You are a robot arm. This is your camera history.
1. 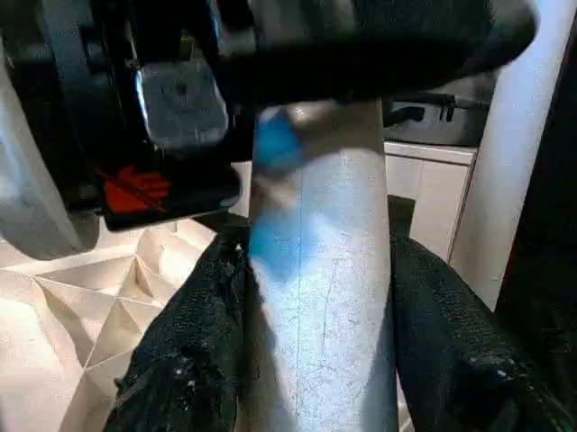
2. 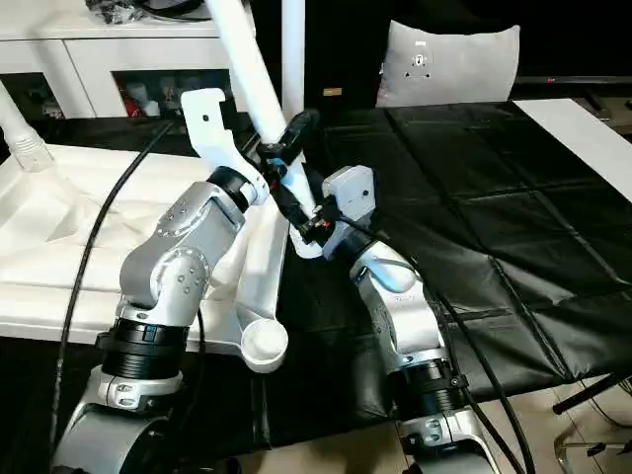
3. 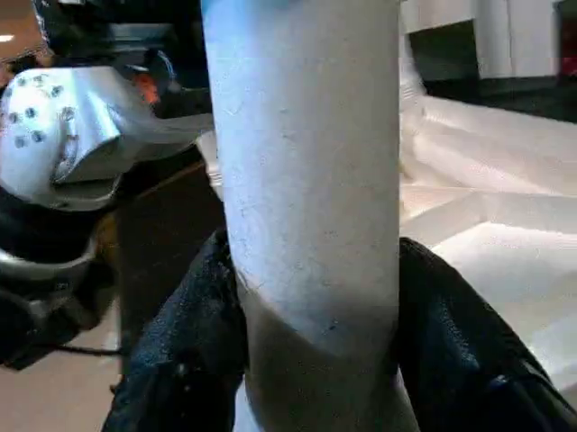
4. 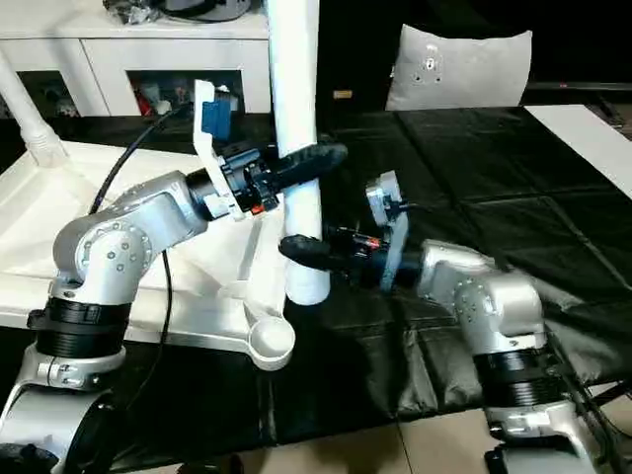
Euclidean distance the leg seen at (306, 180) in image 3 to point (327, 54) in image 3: 2.4 centimetres
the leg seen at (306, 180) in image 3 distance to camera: 7.1 centimetres
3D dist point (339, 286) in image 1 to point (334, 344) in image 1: 1.3 centimetres
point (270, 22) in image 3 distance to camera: 6.5 centimetres
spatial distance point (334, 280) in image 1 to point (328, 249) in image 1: 0.8 centimetres
